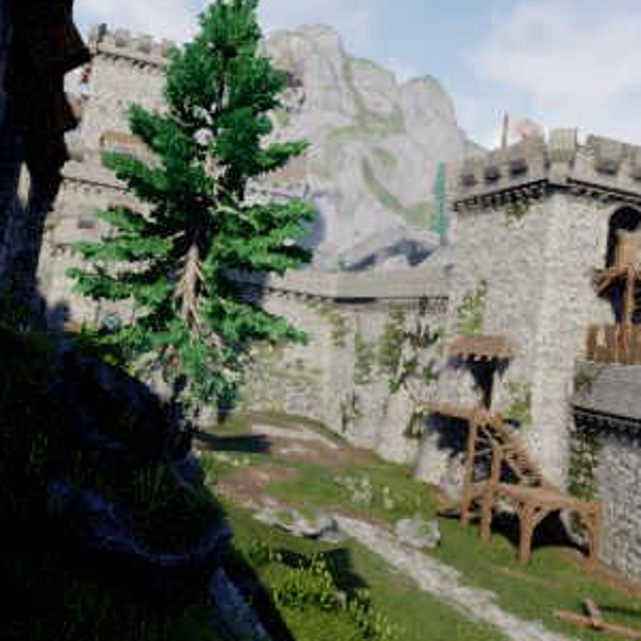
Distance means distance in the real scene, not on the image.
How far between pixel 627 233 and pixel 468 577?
81.4 feet

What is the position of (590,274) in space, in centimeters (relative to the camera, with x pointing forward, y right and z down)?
(4401, 1522, -297)

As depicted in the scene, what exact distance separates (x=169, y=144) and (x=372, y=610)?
20.4m

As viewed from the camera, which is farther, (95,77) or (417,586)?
(95,77)

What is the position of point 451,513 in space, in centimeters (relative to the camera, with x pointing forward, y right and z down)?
(4452, 728, 1133)

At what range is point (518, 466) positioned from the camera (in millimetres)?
40884

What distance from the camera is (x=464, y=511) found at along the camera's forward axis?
41185 millimetres

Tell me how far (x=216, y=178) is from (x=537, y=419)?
111 feet

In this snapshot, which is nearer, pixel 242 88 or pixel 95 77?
pixel 242 88

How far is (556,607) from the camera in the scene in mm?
31501

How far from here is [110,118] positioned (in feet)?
223

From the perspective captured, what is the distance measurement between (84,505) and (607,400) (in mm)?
35165

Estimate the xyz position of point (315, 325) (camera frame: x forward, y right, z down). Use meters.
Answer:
(75.27, -1.16, 0.32)

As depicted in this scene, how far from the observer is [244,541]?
27.9 meters

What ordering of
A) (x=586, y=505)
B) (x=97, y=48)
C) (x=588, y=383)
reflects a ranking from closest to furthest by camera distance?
(x=586, y=505)
(x=588, y=383)
(x=97, y=48)

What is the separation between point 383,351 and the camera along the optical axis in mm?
65399

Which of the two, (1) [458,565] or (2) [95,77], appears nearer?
(1) [458,565]

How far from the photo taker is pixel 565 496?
39307mm

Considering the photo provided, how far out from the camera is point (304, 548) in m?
31.5

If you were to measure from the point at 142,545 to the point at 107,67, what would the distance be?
68.6 meters

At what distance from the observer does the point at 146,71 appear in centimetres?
6946

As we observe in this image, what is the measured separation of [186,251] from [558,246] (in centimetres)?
3341

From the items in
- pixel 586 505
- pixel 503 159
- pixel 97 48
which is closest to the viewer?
pixel 586 505
